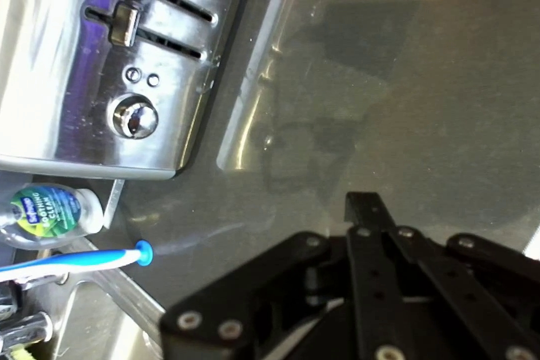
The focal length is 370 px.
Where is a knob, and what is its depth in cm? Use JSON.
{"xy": [135, 119], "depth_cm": 30.0}
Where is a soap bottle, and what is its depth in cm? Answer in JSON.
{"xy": [51, 214], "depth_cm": 43.3}
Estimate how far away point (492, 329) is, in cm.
7.6
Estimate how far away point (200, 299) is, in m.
0.093
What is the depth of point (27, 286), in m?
0.487
